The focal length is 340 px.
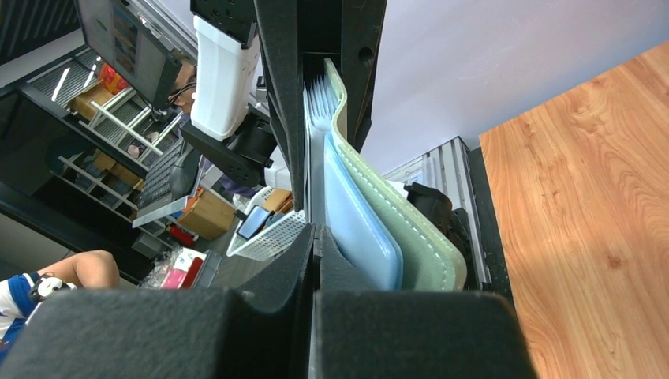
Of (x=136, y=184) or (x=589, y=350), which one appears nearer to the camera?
(x=589, y=350)

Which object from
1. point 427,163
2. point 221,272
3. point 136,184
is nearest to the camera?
point 427,163

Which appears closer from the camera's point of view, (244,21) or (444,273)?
(444,273)

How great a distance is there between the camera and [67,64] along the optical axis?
3976mm

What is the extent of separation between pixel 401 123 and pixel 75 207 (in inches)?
174.22

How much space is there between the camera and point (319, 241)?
0.120 meters

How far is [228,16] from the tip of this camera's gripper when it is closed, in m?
0.217

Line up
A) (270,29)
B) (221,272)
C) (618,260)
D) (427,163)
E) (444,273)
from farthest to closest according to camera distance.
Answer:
(221,272), (427,163), (618,260), (270,29), (444,273)

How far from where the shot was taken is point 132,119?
158.81 inches

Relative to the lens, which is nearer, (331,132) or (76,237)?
(331,132)

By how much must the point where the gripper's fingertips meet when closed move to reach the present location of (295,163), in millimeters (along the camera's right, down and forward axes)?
(-13, -32, 29)

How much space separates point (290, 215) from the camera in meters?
0.831

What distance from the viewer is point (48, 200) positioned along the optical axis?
3.651m

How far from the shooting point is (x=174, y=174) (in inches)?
22.91

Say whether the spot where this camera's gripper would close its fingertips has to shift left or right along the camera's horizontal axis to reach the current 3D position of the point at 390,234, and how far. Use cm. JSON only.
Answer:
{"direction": "right", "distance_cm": 2.3}

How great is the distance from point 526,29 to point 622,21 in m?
0.134

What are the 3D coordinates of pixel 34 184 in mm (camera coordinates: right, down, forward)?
(-3214, -34, 3635)

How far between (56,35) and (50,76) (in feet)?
1.506

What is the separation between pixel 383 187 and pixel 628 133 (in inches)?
21.15

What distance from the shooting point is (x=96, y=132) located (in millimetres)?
3899

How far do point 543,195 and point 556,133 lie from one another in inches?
5.10

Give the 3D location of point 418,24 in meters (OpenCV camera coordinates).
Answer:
(0.153, -0.286, 0.594)

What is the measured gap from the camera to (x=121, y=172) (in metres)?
4.208

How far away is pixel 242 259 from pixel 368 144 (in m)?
2.757

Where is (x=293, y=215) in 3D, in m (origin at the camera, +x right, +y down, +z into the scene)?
(-0.092, 0.068, 0.831)

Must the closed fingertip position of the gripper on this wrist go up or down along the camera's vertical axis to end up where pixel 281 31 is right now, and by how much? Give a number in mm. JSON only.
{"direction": "up", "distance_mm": 96}

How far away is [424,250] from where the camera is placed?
0.089 metres
